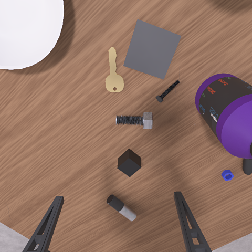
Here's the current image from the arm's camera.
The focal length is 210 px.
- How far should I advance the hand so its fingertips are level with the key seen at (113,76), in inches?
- Approximately 5.1in.
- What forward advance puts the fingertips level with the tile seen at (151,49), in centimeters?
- 13.2cm forward.
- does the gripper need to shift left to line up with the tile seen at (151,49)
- No
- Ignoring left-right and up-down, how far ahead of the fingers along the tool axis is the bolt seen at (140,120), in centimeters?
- The bolt seen at (140,120) is 11.8cm ahead.
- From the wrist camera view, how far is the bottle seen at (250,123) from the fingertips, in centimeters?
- Something like 10.5cm.
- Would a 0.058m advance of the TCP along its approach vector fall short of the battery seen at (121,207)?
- Yes
